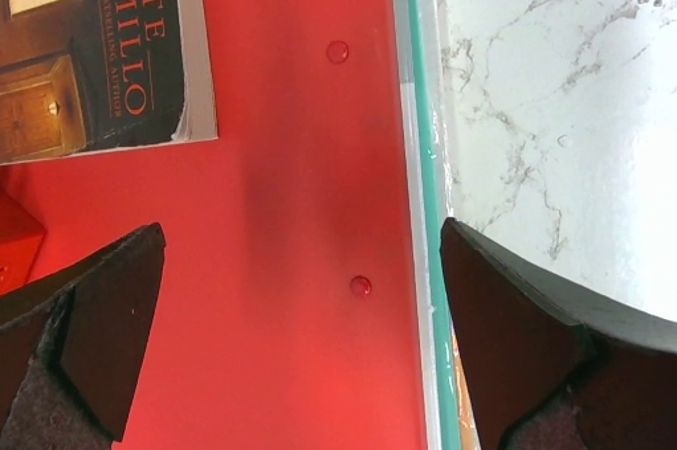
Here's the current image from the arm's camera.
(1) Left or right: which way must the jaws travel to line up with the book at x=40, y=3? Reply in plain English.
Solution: The side of the gripper that the book at x=40, y=3 is on is the left.
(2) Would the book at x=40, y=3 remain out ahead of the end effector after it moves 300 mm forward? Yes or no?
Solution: No
